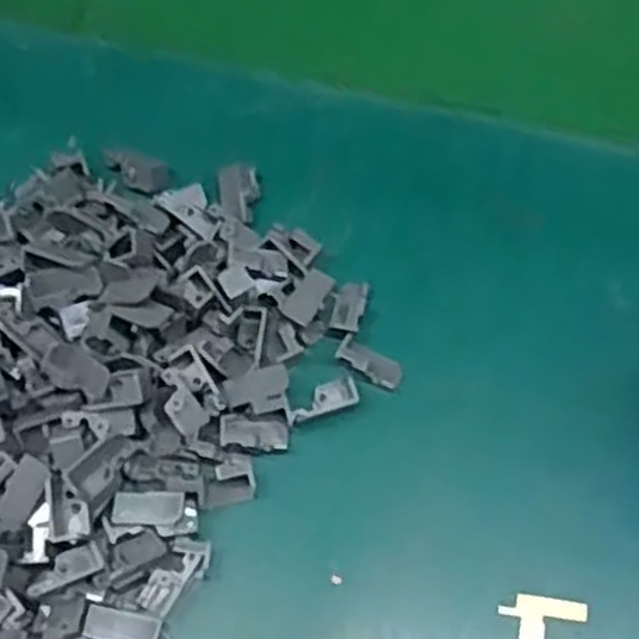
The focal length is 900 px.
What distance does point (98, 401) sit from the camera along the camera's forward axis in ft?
0.906

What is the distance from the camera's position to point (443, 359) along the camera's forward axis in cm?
29.9

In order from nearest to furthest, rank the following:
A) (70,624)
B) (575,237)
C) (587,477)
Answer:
(70,624), (587,477), (575,237)

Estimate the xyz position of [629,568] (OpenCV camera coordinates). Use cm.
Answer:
(9.5, 7.6, 26.6)

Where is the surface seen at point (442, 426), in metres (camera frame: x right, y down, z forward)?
(0.040, 0.035, 0.289)

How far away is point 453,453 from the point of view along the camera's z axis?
0.285 metres

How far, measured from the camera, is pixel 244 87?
0.340m

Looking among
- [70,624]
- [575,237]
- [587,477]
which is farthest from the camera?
[575,237]

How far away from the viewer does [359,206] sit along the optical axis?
0.324 meters

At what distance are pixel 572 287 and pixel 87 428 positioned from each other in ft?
0.555

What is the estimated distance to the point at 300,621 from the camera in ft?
0.871

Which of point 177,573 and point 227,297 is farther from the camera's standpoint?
point 227,297

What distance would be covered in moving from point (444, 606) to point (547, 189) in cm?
15.1

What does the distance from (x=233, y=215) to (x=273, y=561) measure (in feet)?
0.399

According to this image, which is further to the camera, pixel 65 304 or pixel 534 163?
pixel 534 163

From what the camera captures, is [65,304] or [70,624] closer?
[70,624]

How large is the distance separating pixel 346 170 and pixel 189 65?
7.2cm

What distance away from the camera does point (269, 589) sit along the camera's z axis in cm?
26.9

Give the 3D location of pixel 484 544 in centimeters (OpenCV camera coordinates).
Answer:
(5.2, 7.0, 27.3)

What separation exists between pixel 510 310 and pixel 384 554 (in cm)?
9.4

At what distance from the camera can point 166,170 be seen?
0.330 metres

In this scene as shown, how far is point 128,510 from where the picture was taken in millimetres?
270

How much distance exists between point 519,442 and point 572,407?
23 mm
